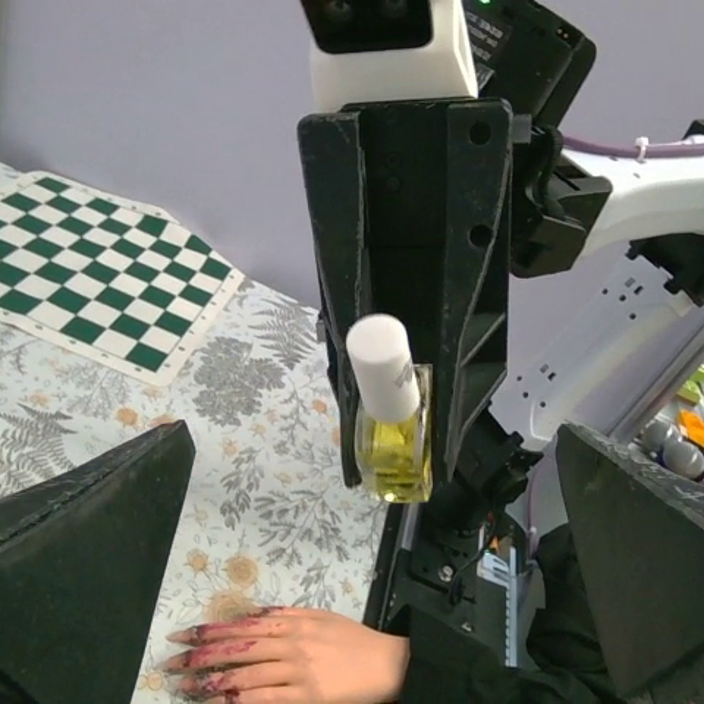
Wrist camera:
Q: After turning the image 90 degrees counterclockwise, is the nails below or above the bottle at (x=393, y=433)?
A: below
Q: Someone named the side of the bottle at (x=393, y=433) that the nails is on and got it wrong. Which side did they name, right or left?
A: right
Q: Cropping slivers off the image's upper edge, which object is lost sooner, the bottle at (x=393, y=433) or the nails?
A: the bottle
